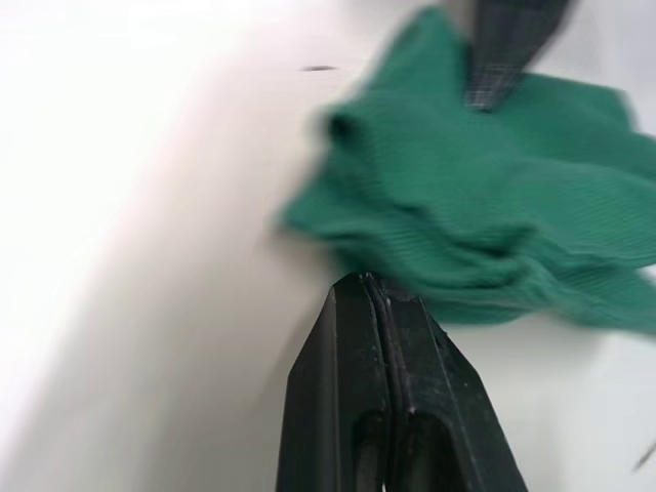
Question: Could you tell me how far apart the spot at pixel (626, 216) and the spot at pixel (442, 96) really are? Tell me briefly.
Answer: About 0.054 metres.

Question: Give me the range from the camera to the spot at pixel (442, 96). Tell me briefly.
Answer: Close to 0.110 metres.

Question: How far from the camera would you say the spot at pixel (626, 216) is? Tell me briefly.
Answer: Maybe 0.093 metres.

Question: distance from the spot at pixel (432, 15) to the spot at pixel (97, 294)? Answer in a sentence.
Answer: My estimate is 0.128 metres.

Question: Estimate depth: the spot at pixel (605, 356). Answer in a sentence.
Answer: It's roughly 0.120 metres from the lens.

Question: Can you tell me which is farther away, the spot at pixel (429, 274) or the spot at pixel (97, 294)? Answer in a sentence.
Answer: The spot at pixel (97, 294) is farther.

